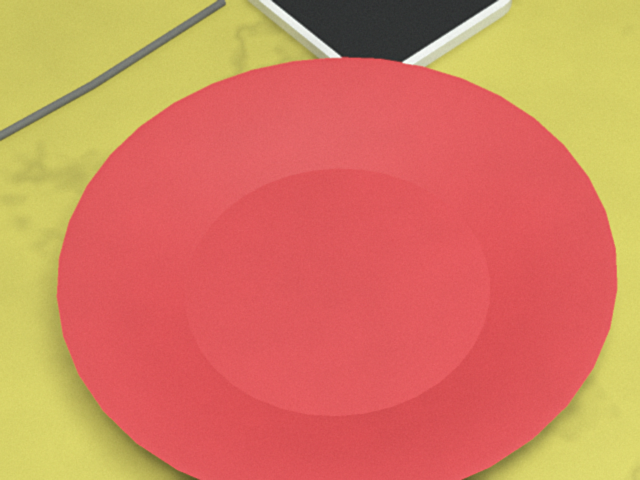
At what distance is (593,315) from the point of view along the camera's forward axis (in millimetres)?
392

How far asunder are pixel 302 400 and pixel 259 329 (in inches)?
1.13

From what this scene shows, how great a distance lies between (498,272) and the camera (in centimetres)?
41.9

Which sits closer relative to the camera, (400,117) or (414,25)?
(400,117)

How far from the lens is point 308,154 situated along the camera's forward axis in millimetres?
451

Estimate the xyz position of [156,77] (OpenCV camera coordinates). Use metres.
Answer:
(-0.058, -0.058, 0.486)

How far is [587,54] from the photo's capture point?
483 millimetres

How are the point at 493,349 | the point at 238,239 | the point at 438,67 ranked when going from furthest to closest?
the point at 438,67 > the point at 238,239 > the point at 493,349

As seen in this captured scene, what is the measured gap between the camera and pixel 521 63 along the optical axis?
1.581 ft

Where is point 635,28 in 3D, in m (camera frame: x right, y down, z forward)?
(0.114, -0.076, 0.490)

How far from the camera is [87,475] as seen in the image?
388mm

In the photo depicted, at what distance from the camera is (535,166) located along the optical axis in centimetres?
43.1

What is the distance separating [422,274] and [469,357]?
0.111ft

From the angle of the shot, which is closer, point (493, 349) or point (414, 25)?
point (493, 349)

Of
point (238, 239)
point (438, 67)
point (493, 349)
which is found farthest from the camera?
point (438, 67)

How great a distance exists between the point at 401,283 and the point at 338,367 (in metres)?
0.04

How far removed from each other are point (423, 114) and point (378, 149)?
0.062 ft

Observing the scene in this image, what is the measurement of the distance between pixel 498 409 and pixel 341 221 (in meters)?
0.09

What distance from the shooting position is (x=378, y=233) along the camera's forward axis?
432 millimetres

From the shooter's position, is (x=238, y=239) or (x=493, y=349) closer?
(x=493, y=349)

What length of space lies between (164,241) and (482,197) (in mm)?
102

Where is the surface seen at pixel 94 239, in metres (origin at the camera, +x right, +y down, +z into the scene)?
(-0.069, 0.000, 0.419)

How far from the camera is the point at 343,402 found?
39.4 cm
